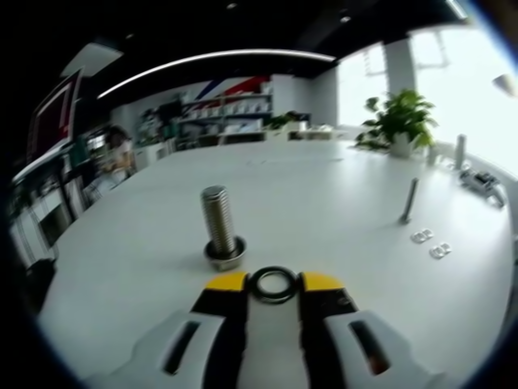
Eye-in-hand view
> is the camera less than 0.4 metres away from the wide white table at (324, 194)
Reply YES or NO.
YES.
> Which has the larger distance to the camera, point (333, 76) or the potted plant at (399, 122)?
point (333, 76)
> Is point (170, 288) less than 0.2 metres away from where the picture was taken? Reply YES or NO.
YES.
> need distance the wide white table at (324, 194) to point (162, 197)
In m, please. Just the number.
0.298
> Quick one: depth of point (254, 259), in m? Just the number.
0.145
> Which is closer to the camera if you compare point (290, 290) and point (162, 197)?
point (290, 290)
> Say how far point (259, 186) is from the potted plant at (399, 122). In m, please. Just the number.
0.688
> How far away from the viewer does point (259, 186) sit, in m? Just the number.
0.320
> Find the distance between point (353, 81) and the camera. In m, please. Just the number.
3.084
